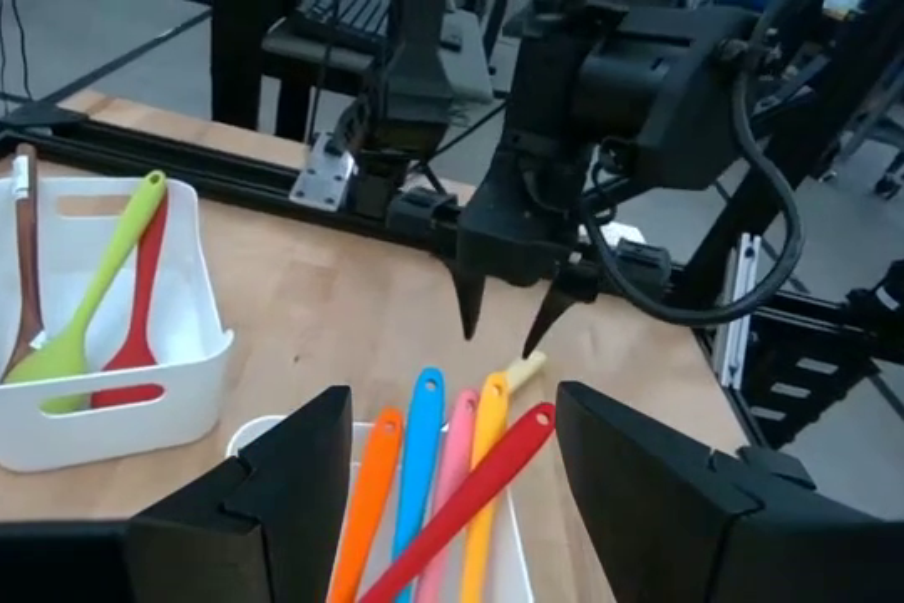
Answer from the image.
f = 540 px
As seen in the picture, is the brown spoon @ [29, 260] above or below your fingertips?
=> above
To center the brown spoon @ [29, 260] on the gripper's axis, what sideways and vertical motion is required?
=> left by 25.0 centimetres, then down by 3.5 centimetres
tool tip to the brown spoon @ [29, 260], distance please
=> 34.8 centimetres
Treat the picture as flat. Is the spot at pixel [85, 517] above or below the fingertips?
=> below
